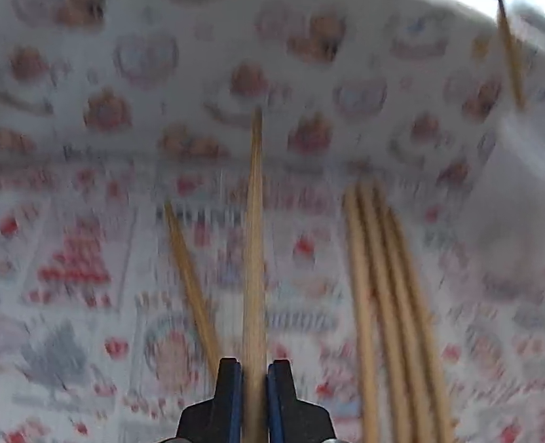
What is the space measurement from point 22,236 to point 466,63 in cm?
29.7

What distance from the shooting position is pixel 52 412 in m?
0.14

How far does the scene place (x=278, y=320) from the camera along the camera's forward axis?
0.643 feet

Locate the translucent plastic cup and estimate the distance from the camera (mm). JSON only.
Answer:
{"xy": [532, 209], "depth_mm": 208}

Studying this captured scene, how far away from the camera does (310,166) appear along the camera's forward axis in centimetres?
28.7

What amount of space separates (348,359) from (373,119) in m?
0.16

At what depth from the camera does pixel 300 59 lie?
0.23 meters

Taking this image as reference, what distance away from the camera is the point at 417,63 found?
233 mm

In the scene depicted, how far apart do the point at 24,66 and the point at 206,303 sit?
0.568 feet

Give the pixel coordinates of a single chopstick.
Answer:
[252, 248]

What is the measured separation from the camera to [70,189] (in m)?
0.23

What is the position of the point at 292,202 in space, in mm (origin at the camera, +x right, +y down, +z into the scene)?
(13, -13, 262)

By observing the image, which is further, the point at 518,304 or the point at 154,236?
the point at 518,304

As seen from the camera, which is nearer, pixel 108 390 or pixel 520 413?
pixel 108 390

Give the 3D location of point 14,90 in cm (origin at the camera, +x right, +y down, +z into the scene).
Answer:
(-15.2, -8.4, 19.8)

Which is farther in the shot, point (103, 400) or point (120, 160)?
point (120, 160)

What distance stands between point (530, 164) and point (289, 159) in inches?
6.28

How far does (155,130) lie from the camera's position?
243mm

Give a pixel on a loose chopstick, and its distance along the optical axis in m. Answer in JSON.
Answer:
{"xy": [190, 280], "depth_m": 0.200}

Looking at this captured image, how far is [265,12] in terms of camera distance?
19.9cm

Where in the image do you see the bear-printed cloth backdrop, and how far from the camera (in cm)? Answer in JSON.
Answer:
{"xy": [54, 90], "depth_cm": 20.6}
